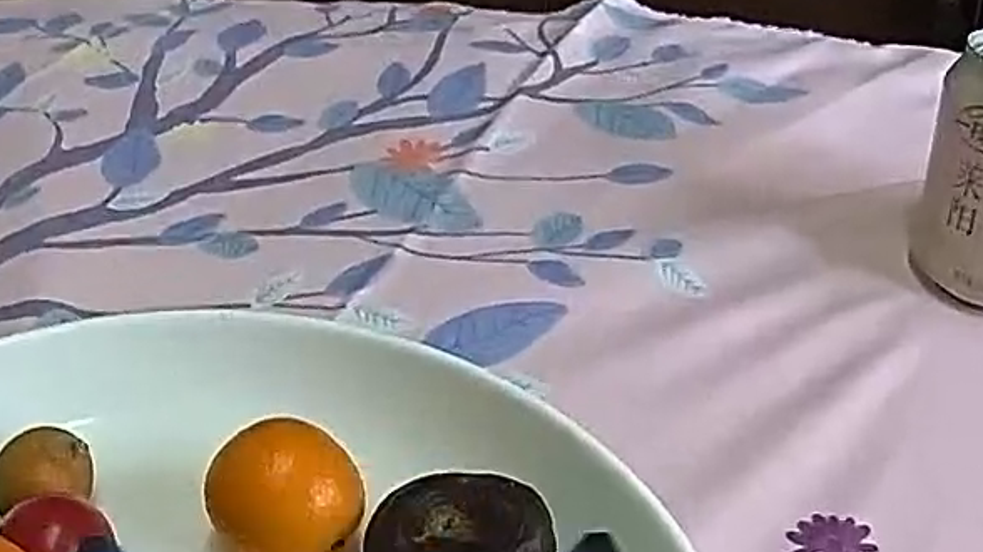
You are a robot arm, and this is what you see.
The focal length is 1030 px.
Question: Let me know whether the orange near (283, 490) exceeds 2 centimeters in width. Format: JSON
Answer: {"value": true}

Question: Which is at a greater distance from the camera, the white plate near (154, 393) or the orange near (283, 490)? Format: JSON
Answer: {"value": "white plate"}

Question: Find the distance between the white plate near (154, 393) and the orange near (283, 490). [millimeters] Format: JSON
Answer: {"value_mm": 67}

